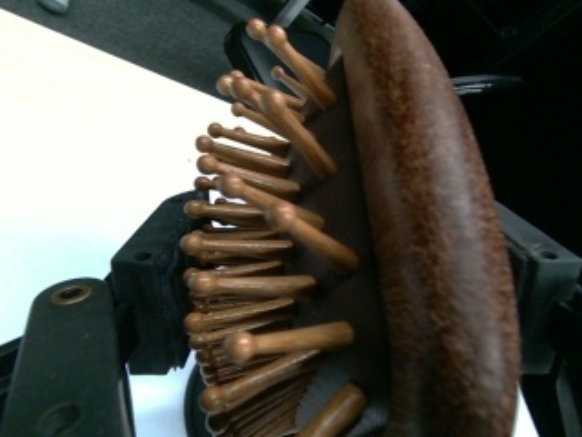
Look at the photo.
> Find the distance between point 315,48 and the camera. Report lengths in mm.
971
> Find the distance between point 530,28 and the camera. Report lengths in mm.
1031
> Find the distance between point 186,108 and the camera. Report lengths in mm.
344
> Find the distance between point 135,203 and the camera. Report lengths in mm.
248
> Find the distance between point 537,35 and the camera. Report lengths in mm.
1011
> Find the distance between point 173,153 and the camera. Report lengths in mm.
286
